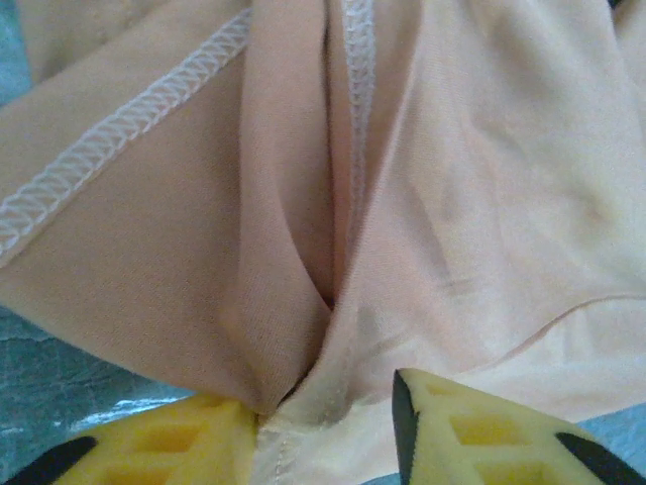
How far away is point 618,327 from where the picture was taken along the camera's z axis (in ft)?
0.714

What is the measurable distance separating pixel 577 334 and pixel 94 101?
234mm

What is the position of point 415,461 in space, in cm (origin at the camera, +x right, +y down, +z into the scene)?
(1.8, 4.1, 7.4)

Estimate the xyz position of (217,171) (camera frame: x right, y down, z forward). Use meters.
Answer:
(-0.024, -0.017, 0.093)

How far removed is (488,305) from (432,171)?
6.7cm

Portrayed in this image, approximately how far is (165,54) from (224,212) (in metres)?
0.037

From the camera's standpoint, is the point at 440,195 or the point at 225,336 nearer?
the point at 225,336

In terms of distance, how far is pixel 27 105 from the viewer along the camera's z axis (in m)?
0.075

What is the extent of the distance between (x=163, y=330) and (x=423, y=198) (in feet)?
0.275

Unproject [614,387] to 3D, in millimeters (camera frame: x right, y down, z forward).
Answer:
(176, 85, 234)

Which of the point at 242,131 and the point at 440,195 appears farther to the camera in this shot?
the point at 440,195

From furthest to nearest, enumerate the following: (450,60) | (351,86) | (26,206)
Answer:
(450,60)
(351,86)
(26,206)

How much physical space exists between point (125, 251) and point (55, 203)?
0.016 meters

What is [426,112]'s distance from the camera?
115 mm

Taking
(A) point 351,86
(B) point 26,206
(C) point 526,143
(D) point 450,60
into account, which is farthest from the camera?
(C) point 526,143

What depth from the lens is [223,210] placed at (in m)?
0.095

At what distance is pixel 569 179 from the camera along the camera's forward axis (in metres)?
0.168

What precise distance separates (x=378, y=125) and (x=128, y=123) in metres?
0.061

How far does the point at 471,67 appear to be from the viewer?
129mm

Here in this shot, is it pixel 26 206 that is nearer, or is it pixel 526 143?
pixel 26 206

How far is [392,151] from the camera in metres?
0.108

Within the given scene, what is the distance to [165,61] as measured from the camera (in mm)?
85

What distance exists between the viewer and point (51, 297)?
8.1 cm
